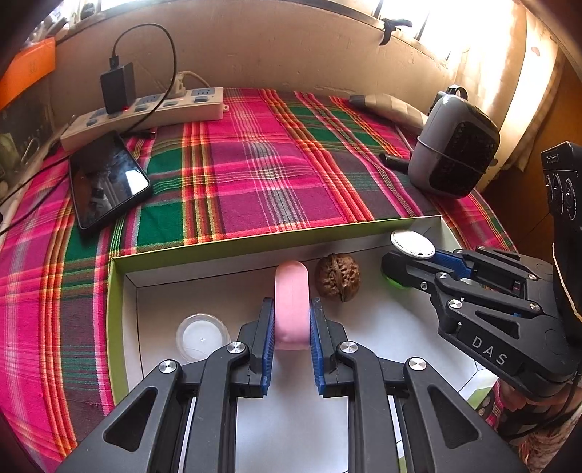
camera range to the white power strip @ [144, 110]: 19.8 centimetres.
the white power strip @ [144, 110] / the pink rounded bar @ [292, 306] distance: 28.8 centimetres.
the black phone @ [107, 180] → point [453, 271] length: 27.6 centimetres.
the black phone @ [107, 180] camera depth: 14.6 centimetres.
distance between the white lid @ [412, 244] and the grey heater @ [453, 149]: 14.9 centimetres.
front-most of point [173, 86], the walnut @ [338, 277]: The walnut @ [338, 277].
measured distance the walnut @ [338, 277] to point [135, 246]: 13.8 centimetres.
